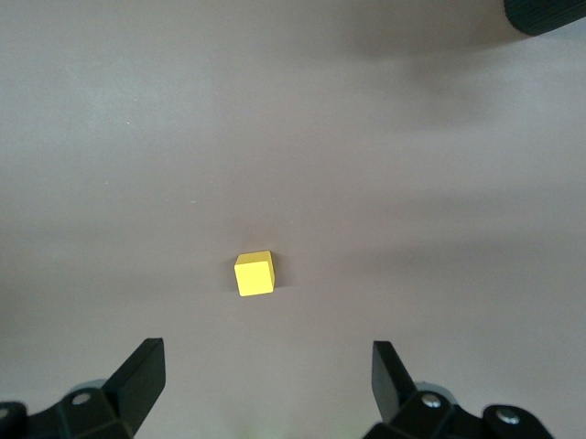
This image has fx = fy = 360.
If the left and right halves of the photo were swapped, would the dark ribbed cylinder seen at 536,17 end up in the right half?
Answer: no
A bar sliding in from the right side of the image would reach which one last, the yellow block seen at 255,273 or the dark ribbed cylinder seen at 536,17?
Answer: the yellow block
